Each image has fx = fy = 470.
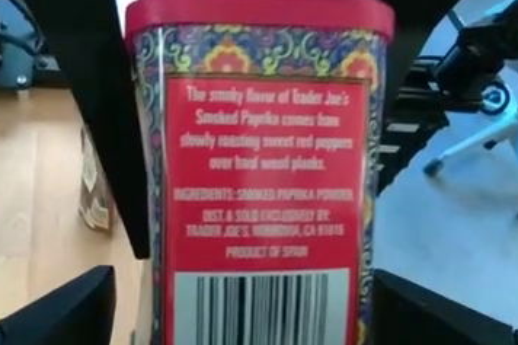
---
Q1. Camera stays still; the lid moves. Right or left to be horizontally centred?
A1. right

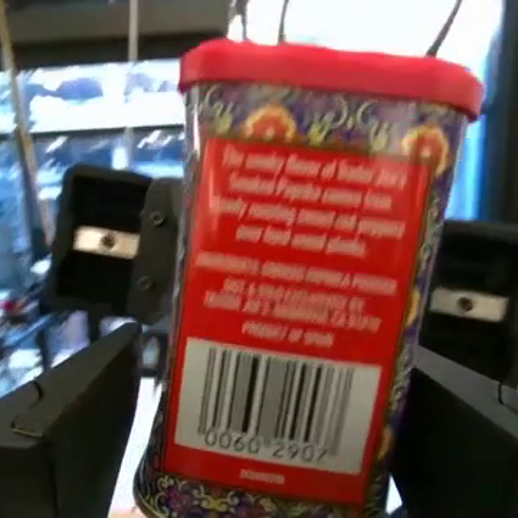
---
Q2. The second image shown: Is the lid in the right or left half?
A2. right

